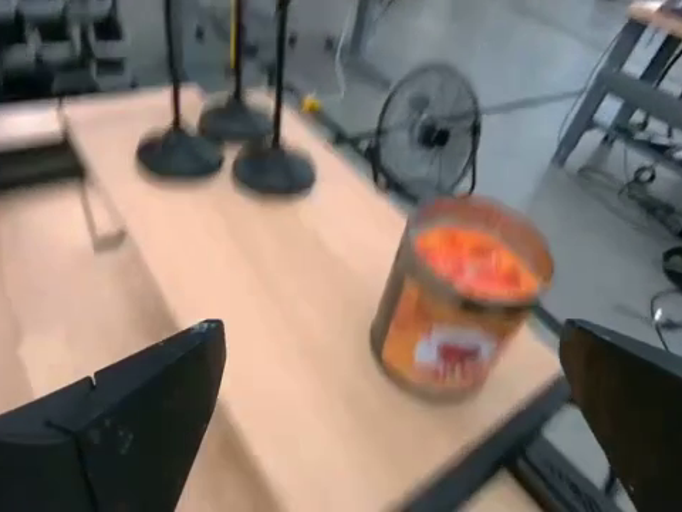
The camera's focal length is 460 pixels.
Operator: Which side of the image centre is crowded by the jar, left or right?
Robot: Right
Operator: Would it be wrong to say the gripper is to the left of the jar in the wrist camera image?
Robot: No
